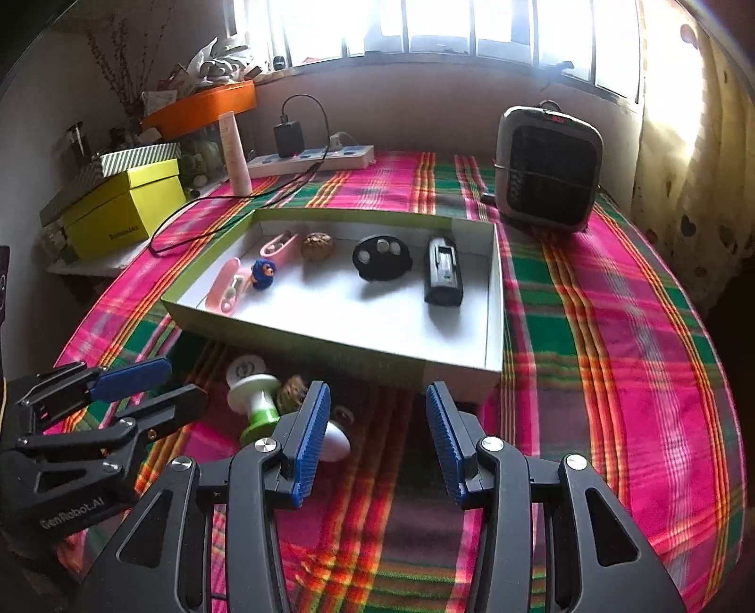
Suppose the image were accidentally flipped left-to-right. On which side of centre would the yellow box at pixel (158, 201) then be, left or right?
right
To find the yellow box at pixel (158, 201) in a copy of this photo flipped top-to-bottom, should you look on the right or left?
left
